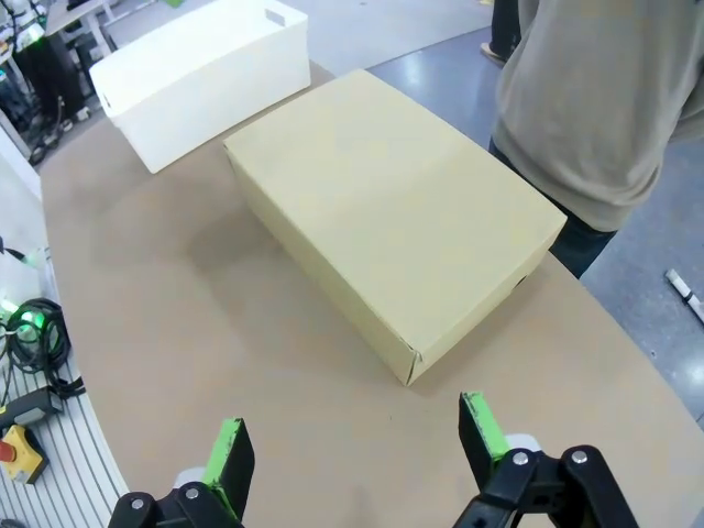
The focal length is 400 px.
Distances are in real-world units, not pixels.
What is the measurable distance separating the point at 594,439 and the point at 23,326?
0.93m

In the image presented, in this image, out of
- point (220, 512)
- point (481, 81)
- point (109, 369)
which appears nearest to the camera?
point (220, 512)

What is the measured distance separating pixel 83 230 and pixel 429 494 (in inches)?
25.04

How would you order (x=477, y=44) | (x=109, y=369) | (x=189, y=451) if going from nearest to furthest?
(x=189, y=451)
(x=109, y=369)
(x=477, y=44)

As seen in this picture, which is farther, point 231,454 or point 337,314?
point 337,314

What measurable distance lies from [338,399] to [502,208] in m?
0.26

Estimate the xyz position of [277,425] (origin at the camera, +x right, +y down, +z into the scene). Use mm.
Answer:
(-80, 164, 405)

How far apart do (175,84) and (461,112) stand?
6.230ft

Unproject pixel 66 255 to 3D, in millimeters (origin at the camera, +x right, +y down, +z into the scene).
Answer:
(-466, -28, 537)

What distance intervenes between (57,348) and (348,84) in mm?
674

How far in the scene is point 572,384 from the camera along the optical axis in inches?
15.79

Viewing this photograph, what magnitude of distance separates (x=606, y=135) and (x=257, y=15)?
2.176ft

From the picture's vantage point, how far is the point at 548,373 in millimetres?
410

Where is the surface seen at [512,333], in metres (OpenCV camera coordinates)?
(0.187, 0.071, 0.436)

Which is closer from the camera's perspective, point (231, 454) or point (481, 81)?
point (231, 454)

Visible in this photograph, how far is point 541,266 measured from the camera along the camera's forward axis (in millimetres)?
475

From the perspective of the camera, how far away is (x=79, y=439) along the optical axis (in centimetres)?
52.5

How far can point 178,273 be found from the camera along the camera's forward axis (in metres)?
0.50

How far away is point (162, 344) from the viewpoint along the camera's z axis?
17.97 inches

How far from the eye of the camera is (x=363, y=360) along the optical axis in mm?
435

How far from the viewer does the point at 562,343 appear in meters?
0.42

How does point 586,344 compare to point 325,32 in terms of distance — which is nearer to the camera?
point 586,344

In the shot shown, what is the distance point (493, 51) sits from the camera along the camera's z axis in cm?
232.1
